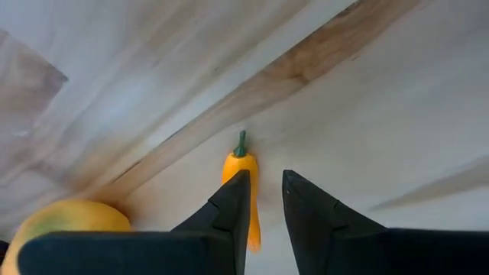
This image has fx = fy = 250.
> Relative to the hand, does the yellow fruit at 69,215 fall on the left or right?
Left.
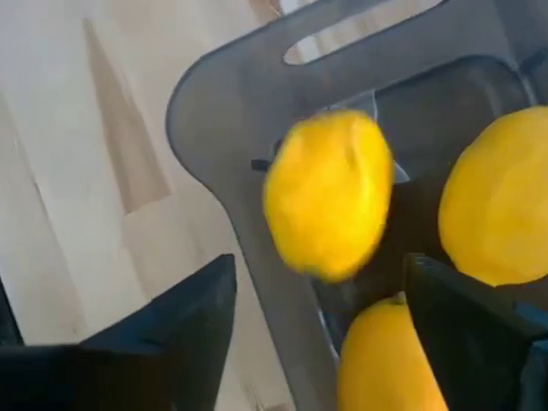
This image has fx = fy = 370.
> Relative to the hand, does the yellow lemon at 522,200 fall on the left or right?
Right.
